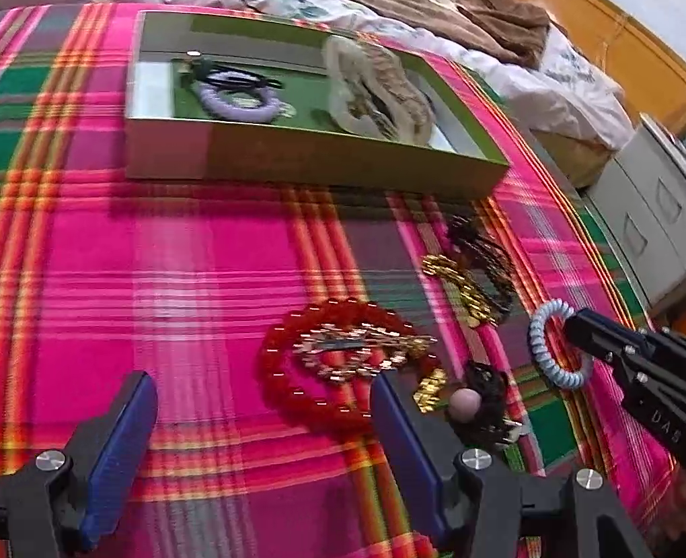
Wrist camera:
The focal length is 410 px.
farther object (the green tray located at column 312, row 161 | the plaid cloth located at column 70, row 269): the green tray
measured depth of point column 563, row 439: 195mm
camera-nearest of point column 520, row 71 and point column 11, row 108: point column 11, row 108
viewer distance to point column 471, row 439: 158mm
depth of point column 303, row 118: 258mm
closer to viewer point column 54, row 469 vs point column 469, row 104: point column 54, row 469
